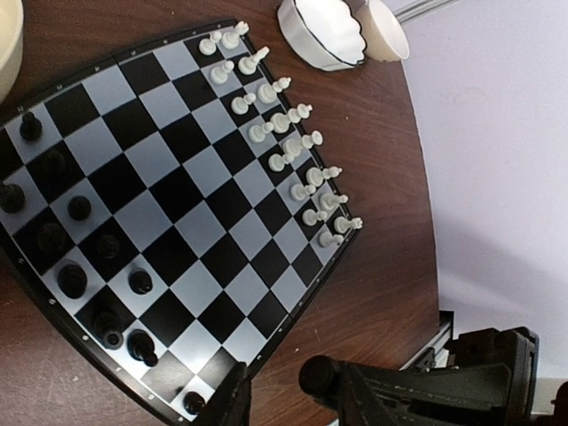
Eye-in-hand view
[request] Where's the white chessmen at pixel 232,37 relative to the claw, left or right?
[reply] left
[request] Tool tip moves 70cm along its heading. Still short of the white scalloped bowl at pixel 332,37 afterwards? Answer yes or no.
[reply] No
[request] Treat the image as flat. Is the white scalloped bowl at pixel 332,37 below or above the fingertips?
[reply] Above
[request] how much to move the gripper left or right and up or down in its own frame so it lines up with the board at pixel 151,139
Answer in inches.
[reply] left 4.1, then up 2.4
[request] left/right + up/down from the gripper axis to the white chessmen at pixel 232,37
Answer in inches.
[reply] left 2.3, then up 5.7
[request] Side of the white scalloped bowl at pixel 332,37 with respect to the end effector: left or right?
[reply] right
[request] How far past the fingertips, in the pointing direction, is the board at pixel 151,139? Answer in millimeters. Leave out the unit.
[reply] 138
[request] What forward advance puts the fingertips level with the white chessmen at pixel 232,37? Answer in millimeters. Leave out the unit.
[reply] 222
